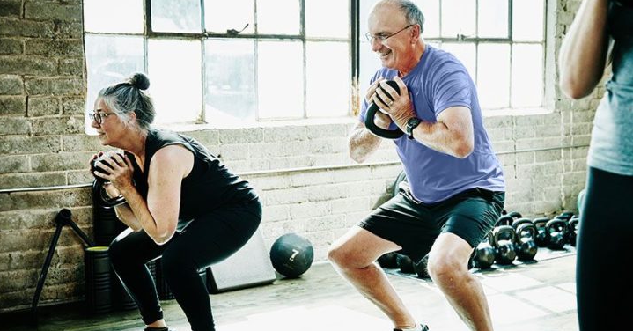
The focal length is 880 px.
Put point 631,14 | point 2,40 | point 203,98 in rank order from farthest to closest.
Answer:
point 203,98 → point 2,40 → point 631,14

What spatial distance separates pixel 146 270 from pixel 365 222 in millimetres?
931

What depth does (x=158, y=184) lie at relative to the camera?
3.20 metres

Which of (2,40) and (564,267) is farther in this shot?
(564,267)

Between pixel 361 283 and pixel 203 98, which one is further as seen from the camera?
pixel 203 98

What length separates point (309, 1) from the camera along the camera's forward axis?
582 cm

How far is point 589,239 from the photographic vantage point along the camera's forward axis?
149 centimetres

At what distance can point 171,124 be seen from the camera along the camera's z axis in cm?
534

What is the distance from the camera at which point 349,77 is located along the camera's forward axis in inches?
236

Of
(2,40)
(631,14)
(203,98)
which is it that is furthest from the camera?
(203,98)

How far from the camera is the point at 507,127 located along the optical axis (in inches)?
262

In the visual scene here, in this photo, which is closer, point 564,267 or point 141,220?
point 141,220

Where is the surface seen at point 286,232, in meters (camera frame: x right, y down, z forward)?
(-0.19, 0.44, 5.66)

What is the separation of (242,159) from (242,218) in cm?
204

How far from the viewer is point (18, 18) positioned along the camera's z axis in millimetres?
4637

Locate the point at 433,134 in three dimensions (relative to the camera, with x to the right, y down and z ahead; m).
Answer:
(0.41, -0.11, 3.06)

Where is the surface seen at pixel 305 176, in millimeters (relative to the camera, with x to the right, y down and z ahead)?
(-74, 72, 5722)

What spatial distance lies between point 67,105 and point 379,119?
87.8 inches

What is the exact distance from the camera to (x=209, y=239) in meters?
3.33

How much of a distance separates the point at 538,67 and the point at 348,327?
364 cm

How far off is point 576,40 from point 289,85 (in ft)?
14.1

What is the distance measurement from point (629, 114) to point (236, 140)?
161 inches

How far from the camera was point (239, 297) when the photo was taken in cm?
495
